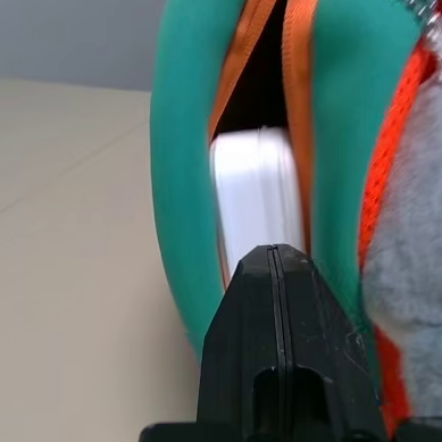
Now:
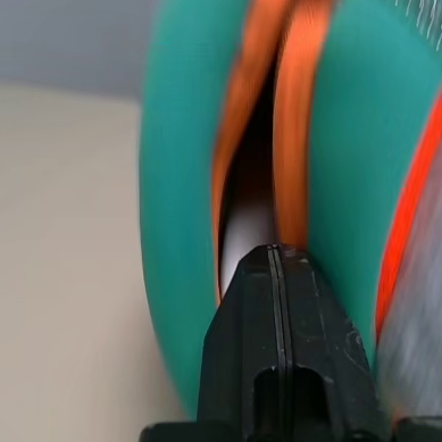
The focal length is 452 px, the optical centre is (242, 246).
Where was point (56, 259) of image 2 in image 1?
[76, 247]
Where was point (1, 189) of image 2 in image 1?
[25, 182]
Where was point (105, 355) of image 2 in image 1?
[121, 334]
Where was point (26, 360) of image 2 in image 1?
[49, 338]
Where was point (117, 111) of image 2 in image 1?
[134, 110]
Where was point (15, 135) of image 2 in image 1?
[37, 133]
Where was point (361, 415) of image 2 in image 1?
on the gripper
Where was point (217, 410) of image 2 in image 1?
on the gripper
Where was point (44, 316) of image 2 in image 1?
[66, 299]
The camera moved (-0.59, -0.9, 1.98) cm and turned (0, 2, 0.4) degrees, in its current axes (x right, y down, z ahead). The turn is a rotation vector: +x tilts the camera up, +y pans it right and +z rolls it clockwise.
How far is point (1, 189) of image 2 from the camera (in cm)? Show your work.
In image 1: (25, 182)
Lens distortion: small
Without the rotation = (25, 182) rotated by (0, -2, -0.4) degrees = (5, 182)
Parallax in y = 182 - 189 = -7 px, too small to triangulate
Depth by eye ~ 50.2 cm
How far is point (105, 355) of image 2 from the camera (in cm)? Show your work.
In image 1: (121, 334)
Lens distortion: small
Without the rotation = (121, 334) rotated by (0, -2, -0.4) degrees = (105, 336)
Parallax in y = 336 - 355 = -19 px
Pixels from centre = 336 - 246 = 90 px
Depth = (focal length * move down - pixels from centre * move ahead) / parallax = (452 * (-0.9) - 90 * 1.98) / (-19) = (-406.8 - 178.2) / (-19) = -585 / (-19) = 30.8 cm
